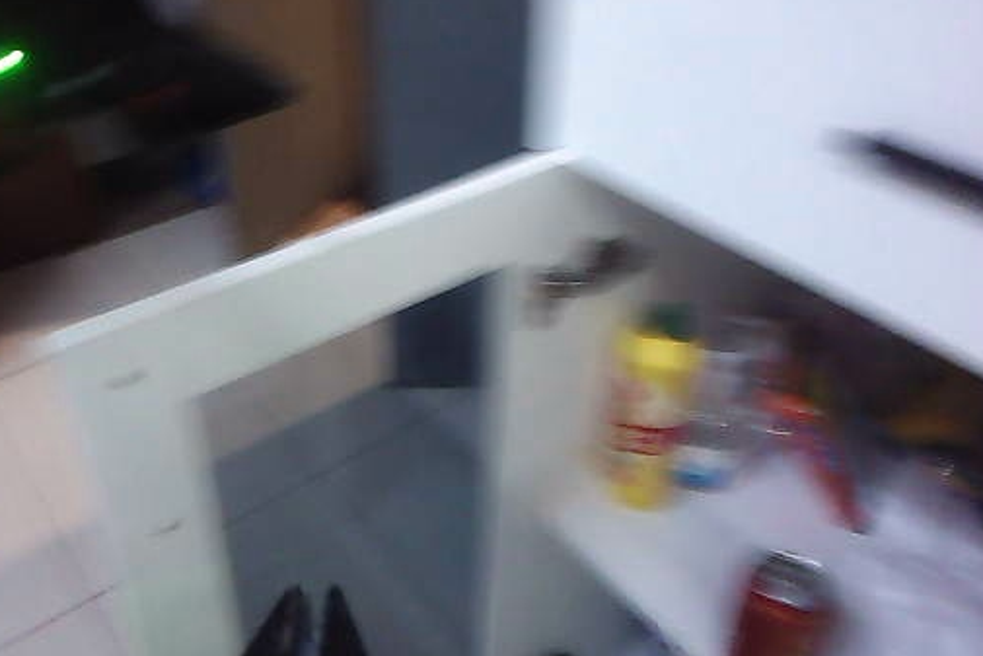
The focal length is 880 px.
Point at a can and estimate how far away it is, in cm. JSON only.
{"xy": [779, 619], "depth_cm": 67.3}
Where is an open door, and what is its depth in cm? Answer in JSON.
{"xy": [298, 296], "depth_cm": 55.1}
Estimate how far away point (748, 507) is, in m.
0.870
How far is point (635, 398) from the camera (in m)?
0.802
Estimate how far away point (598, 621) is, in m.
1.088
